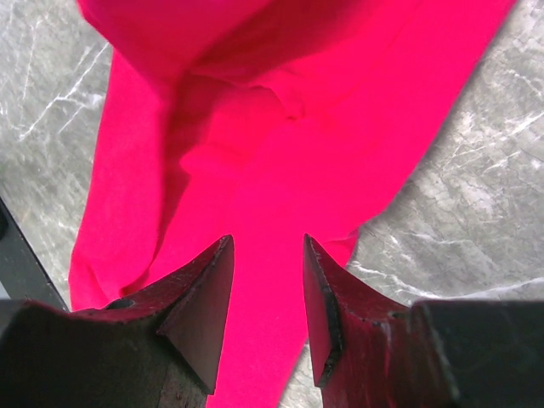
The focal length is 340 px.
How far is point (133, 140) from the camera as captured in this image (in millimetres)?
284

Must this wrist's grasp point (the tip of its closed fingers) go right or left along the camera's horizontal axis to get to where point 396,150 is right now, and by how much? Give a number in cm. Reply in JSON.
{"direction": "right", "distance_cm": 6.8}

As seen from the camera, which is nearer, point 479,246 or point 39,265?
point 479,246

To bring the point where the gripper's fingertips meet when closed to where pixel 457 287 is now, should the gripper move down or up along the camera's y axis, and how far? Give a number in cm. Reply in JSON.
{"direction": "down", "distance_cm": 3.0}

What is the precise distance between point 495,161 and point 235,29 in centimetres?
16.0

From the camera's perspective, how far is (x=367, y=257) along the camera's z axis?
213 millimetres

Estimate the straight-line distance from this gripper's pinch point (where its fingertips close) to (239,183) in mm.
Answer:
80

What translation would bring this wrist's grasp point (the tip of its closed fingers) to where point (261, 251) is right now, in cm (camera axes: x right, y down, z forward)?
(-0.7, 1.7, 9.3)

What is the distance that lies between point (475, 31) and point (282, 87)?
0.096 metres

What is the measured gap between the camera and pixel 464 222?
18.1 centimetres

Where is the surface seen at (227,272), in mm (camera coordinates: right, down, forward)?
(-21, 28, 134)

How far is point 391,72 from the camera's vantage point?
17.4 cm

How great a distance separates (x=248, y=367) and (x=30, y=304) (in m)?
0.276

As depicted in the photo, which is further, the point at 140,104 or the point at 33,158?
the point at 33,158

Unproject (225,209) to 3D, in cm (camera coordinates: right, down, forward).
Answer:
(-4.0, 0.5, 25.1)

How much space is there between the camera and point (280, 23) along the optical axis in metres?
0.188

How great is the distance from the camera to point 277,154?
20.0 centimetres

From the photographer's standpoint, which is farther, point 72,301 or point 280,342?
point 72,301

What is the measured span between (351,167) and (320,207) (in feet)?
0.096

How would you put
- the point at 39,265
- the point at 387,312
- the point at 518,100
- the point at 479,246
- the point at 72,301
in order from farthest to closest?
the point at 39,265, the point at 72,301, the point at 479,246, the point at 518,100, the point at 387,312

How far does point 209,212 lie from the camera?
0.861 ft

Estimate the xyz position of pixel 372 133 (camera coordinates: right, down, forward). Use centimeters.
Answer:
(5.2, -3.8, 18.4)

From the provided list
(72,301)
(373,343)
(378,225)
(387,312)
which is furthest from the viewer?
(72,301)

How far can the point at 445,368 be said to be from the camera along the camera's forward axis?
3.0cm

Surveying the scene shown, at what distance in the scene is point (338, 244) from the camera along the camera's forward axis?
8.30 inches

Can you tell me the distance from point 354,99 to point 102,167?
0.247 m
